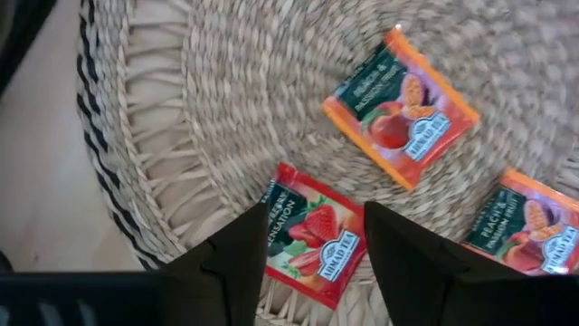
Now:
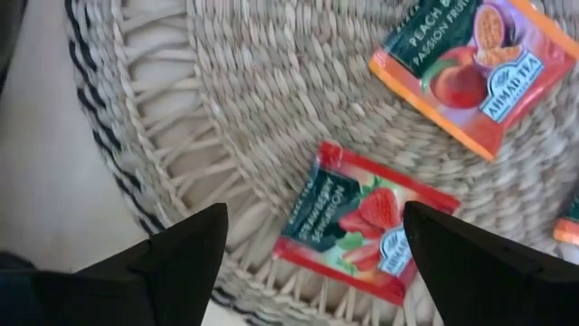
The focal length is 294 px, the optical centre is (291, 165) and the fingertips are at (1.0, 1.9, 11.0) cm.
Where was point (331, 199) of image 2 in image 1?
[283, 210]
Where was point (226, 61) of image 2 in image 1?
[209, 88]
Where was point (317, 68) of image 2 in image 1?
[282, 103]
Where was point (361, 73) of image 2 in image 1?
[316, 112]
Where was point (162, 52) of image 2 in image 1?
[157, 74]
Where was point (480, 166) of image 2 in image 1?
[405, 195]
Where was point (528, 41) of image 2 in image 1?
[439, 104]
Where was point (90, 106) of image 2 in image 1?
[85, 110]
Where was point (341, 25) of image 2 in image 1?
[304, 74]
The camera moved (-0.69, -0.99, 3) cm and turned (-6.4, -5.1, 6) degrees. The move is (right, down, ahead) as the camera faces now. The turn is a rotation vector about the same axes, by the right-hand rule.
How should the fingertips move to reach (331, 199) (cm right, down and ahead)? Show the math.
Same point in image 1: (283, 210)
Lens distortion: small
Without the rotation = (283, 210) rotated by (6.4, 5.1, -6) degrees = (312, 176)
Parallax in y = 176 − 199 = -23 px
Pixels from centre = 176 − 165 = 11 px
Depth = (focal length × move down − pixels from centre × move ahead) / parallax = (294 × (-0.99) − 11 × 3) / (-23) = (-291.06 − 33) / (-23) = -324.06 / (-23) = 14.1 cm
Right of the camera = (x − centre x) × depth / focal length = (331 − 291) × 14.1 / 294 = 1.9 cm
Down from the camera = (y − centre y) × depth / focal length = (199 − 165) × 14.1 / 294 = 1.6 cm
Offset = (right, down, depth) − fingertips = (1.9, 1.6, 14.1) − (1.0, 1.9, 11.0) = (0.9, -0.3, 3.1) cm
Is that point where the fingertips would close? no
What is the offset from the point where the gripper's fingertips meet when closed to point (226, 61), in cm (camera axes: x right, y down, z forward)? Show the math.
Same point in image 1: (209, 88)
Lens distortion: small
Without the rotation = (209, 88) rotated by (6.4, 5.1, -6) degrees = (225, 62)
Parallax in x = 225 − 226 = -1 px, too small to triangulate
Depth by eye ≈ 14.0 cm
Right of the camera = (x − centre x) × depth / focal length = (226 − 291) × 14.0 / 294 = -3.1 cm
Down from the camera = (y − centre y) × depth / focal length = (61 − 165) × 14.0 / 294 = -5.0 cm
Offset = (right, down, depth) − fingertips = (-3.1, -5.0, 14.0) − (1.0, 1.9, 11.0) = (-4.1, -6.9, 3.0) cm
Is that point where the fingertips would close? no
